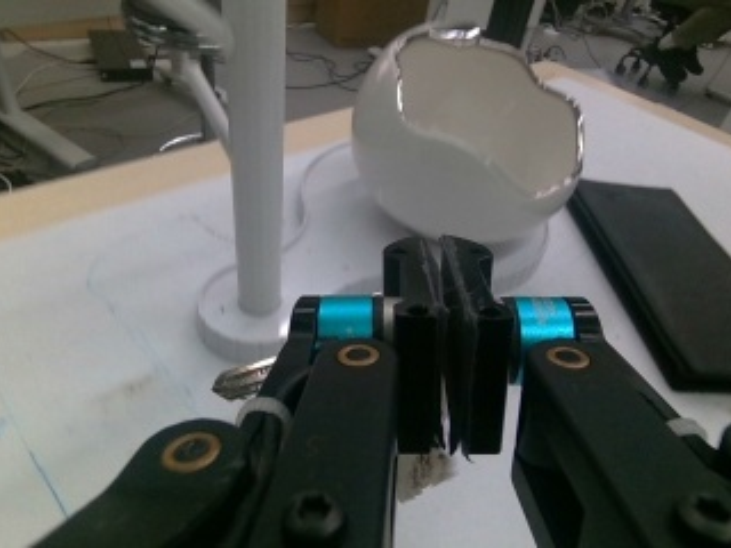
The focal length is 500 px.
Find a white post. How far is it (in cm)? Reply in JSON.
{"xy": [254, 160], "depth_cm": 18.5}
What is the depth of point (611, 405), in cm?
6.3
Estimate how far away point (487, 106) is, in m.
0.33
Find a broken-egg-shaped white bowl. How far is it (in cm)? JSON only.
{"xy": [476, 126], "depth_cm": 33.3}
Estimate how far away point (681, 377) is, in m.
0.25
